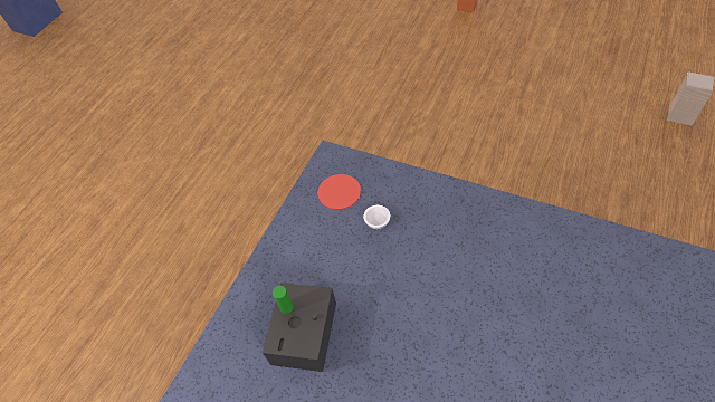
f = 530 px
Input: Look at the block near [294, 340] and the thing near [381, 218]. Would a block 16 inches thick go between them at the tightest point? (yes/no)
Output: no
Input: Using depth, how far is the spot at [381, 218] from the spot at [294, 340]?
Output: 14 inches
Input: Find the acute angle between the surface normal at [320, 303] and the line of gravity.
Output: 0°
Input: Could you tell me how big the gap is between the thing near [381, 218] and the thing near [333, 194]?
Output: 2 inches
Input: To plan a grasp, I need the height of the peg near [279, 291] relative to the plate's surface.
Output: 3 inches
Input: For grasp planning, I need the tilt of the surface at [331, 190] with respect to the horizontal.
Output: 0°
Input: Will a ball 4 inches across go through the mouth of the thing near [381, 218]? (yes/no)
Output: no
